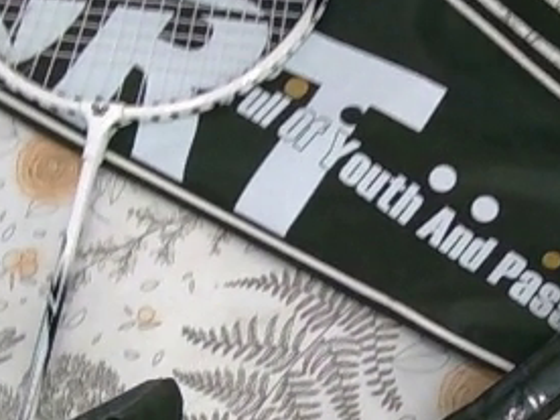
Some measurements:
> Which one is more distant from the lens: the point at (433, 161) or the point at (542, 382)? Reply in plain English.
Of the point at (433, 161) and the point at (542, 382), the camera is farther from the point at (433, 161).
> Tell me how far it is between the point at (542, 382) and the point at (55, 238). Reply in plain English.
The distance of the point at (542, 382) from the point at (55, 238) is about 23.8 cm.
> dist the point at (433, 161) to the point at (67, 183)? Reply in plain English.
The 3D distance between the point at (433, 161) and the point at (67, 183) comes to 17.8 cm.
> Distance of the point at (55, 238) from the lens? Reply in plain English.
The estimated depth of the point at (55, 238) from the camera is 40.0 cm.
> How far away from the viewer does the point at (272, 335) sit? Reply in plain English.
In this image, the depth of the point at (272, 335) is roughly 36.2 cm.
